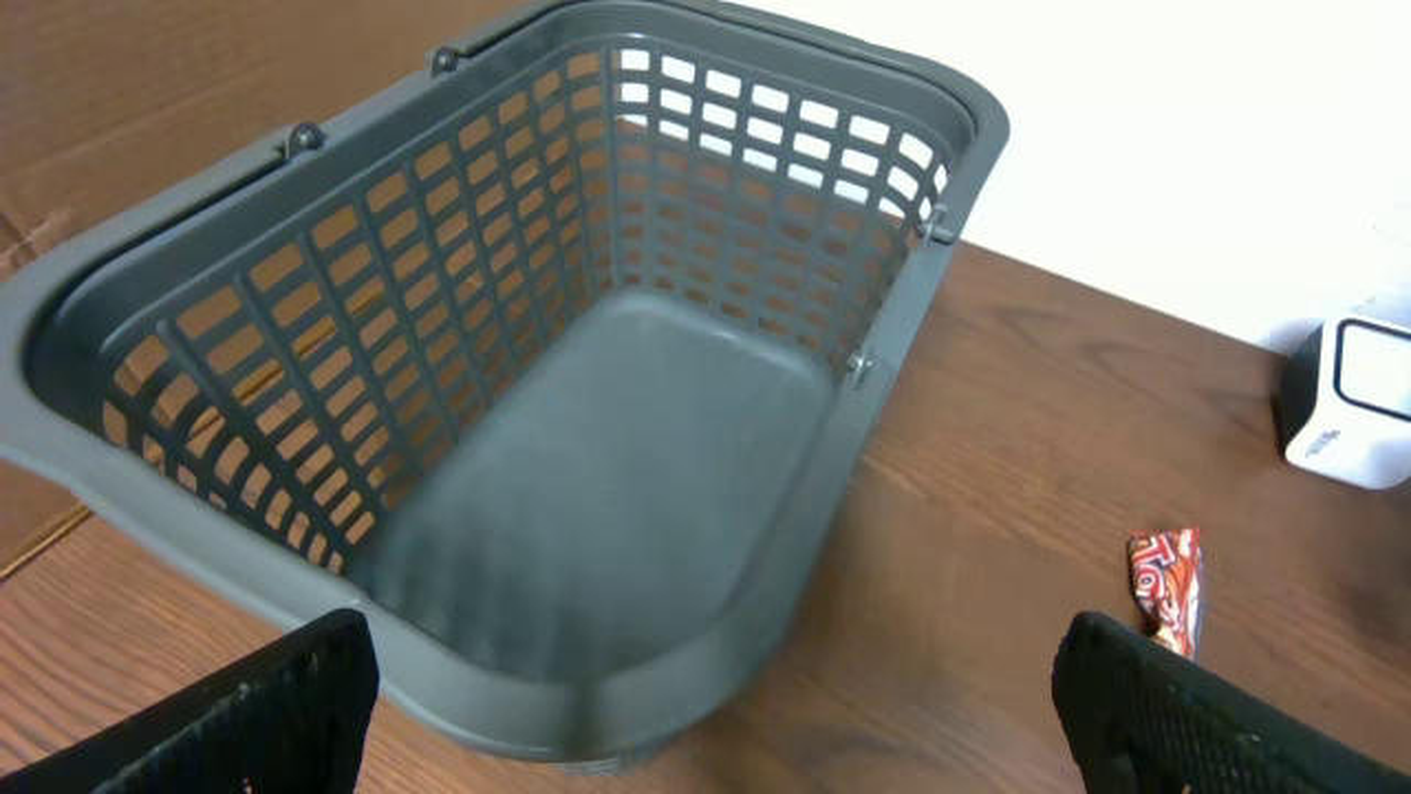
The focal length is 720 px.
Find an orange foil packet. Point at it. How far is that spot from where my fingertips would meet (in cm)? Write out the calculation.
Where the fingertips would meet: at (704, 651), depth ≈ 9.5 cm
Orange foil packet: at (1162, 552), depth ≈ 50.3 cm
Forward = object depth − fingertip depth = 50.3 − 9.5 = 40.8 cm
Right of the fingertips ≈ 32.1 cm
Down from the fingertips ≈ 7.6 cm
Total distance = √(forward² + right² + down²) = √(40.8² + 32.1² + 7.6²) = 52.5 cm
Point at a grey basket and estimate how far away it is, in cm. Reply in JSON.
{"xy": [453, 373], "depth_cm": 50.1}
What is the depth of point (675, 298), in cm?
63.5
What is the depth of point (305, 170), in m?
0.337
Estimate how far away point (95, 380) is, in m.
0.279
